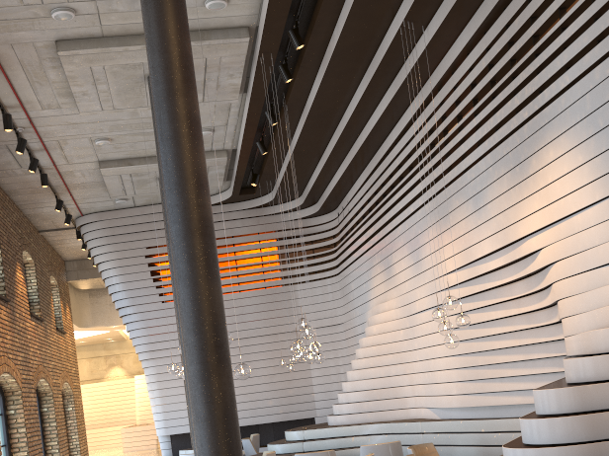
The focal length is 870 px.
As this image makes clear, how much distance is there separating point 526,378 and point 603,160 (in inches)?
156

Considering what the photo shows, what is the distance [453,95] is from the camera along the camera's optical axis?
11.0 metres

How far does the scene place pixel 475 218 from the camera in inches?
407

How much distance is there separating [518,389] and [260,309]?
9728 millimetres

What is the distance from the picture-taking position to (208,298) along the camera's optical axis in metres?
7.01

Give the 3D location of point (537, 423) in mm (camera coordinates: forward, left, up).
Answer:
(5617, -1531, -1282)

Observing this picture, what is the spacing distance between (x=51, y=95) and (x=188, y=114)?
5.95 metres

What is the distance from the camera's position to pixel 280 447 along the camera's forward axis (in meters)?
14.2

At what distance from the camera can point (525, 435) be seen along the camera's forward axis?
5.74 m

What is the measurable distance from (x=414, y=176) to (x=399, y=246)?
123 centimetres

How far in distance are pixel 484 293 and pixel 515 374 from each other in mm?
1065

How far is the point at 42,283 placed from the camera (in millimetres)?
20426

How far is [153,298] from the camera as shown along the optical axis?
1983 cm

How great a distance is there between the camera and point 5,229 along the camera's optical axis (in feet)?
54.9

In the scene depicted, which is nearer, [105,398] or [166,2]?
[166,2]

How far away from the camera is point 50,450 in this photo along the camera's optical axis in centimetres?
1937

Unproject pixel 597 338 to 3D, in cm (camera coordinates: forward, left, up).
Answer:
(615, -208, -78)

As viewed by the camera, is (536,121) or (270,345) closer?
(536,121)

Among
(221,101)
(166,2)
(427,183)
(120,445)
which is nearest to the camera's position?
(166,2)

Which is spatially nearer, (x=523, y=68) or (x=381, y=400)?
(x=523, y=68)

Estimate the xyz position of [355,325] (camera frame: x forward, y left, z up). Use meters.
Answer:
(17.58, -1.03, -1.97)

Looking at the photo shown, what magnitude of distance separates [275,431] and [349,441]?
627cm

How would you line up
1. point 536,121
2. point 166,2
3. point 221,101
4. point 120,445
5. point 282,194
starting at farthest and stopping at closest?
point 120,445
point 282,194
point 221,101
point 536,121
point 166,2
